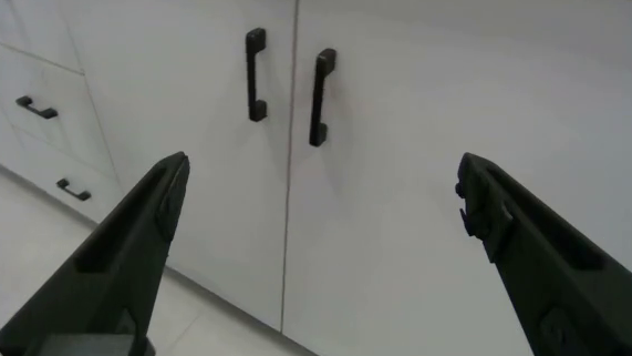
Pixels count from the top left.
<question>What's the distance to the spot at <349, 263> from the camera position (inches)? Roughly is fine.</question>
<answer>19 in</answer>
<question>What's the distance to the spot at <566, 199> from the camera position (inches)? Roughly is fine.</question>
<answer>12 in</answer>
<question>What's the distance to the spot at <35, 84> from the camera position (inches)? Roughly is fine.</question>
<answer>26 in</answer>
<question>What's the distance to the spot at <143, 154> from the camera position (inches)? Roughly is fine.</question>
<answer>24 in</answer>
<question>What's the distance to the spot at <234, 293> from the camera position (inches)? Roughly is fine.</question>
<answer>29 in</answer>
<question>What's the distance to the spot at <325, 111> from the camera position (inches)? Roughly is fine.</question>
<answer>15 in</answer>
